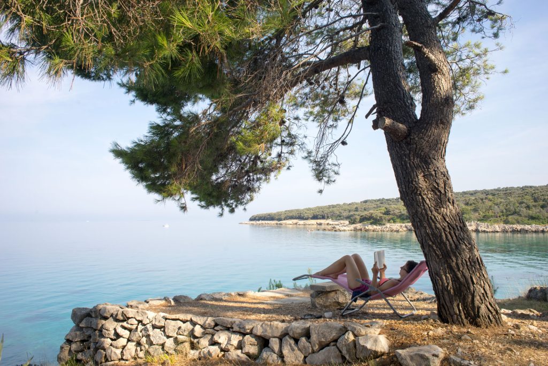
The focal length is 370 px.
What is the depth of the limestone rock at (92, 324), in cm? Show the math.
Endpoints: (82, 321), (103, 325)
Actual size ≈ 30.4 cm
Size in pixels = √((103 − 82)² + (325 − 321)²) = 21 px
Distance from the camera = focal length × actual size ÷ size in pixels = 370 × 30.4 ÷ 21 = 535.6 cm
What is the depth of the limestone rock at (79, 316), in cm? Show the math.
Endpoints: (70, 314), (90, 314)
Actual size ≈ 28.9 cm
Size in pixels = 90 − 70 = 20 px
Distance from the camera = focal length × actual size ÷ size in pixels = 370 × 28.9 ÷ 20 = 534.6 cm
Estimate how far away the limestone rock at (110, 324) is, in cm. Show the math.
Endpoints: (112, 318), (103, 329)
Actual size ≈ 18.1 cm
Size in pixels = √((112 − 103)² + (329 − 318)²) = 14 px
Distance from the camera = focal length × actual size ÷ size in pixels = 370 × 18.1 ÷ 14 = 478.4 cm
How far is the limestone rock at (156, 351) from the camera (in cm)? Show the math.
Endpoints: (147, 350), (162, 350)
Actual size ≈ 19.5 cm
Size in pixels = 162 − 147 = 15 px
Distance from the camera = focal length × actual size ÷ size in pixels = 370 × 19.5 ÷ 15 = 481.0 cm
